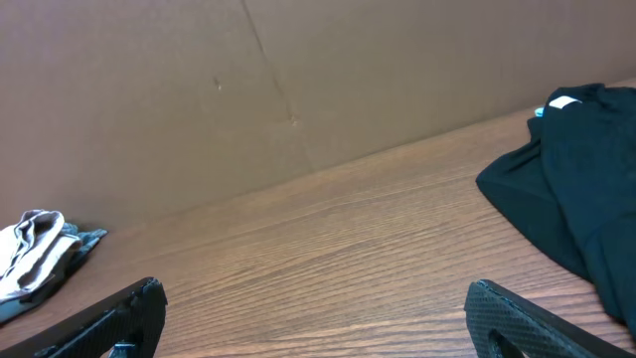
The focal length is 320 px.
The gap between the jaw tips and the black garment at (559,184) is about 35 cm.
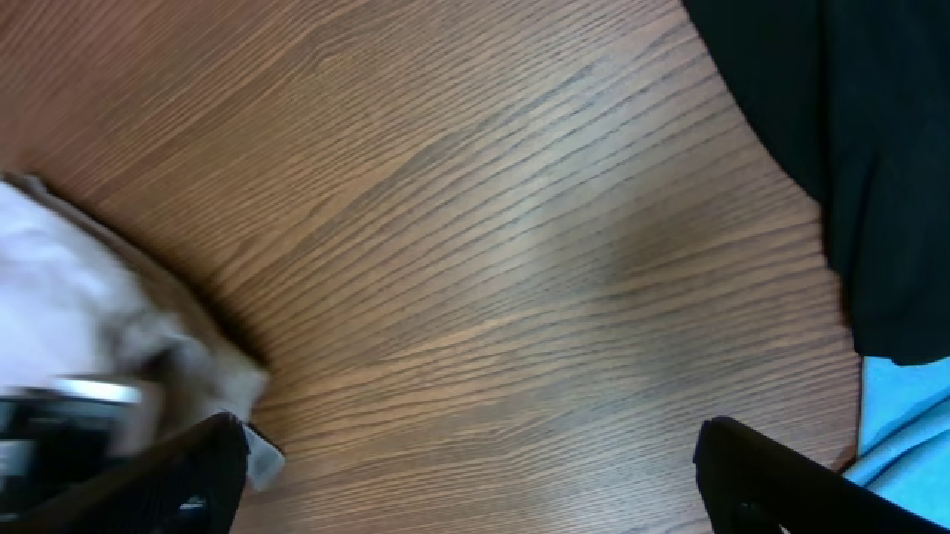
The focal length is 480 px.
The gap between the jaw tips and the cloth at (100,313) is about 36 cm.
